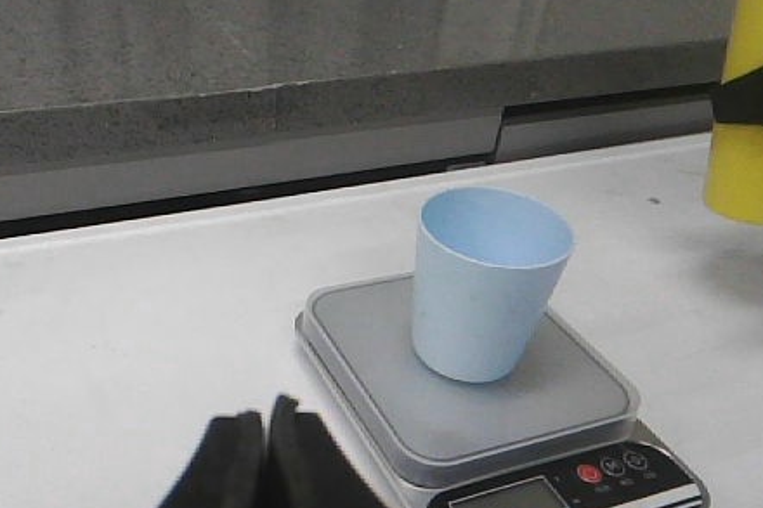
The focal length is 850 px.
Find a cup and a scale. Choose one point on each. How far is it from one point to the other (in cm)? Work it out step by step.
Cup: at (495, 247), depth ≈ 45.7 cm
Scale: at (533, 481), depth ≈ 41.5 cm
Difference across the image ≈ 11.5 cm
Depth difference = 45.7 − 41.5 = 4.2 cm
Total distance = √(difference across the image² + depth difference²) = √(11.5² + 4.2²) = 12.2 cm
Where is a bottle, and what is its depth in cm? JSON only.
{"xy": [760, 181], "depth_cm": 51.1}
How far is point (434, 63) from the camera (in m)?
0.663
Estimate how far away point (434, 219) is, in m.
0.440
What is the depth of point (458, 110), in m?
0.682
